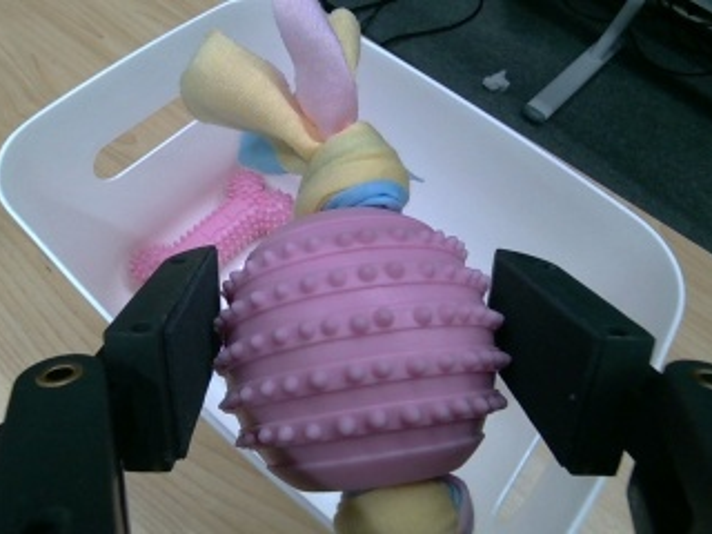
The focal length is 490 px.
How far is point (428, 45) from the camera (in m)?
1.437
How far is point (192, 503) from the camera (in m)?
0.278
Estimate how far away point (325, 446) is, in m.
0.070
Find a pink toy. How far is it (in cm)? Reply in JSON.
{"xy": [254, 210], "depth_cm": 33.0}
